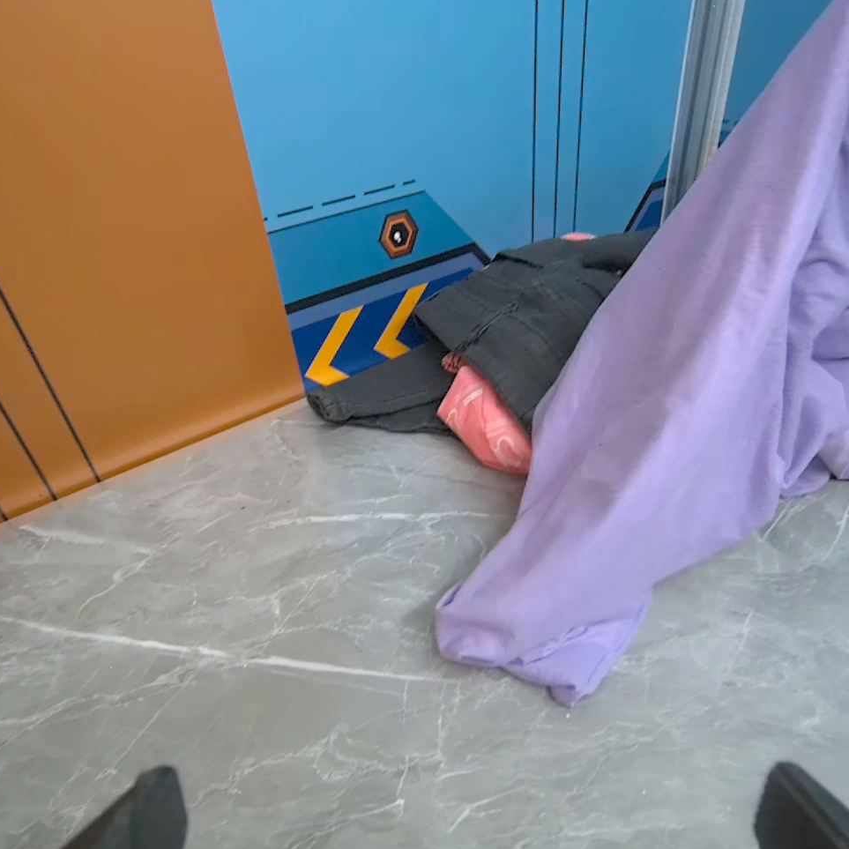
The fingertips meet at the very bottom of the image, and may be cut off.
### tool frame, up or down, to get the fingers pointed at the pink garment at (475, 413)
down

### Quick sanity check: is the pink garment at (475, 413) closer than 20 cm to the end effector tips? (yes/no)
no

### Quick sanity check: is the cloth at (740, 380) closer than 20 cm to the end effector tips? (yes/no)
no

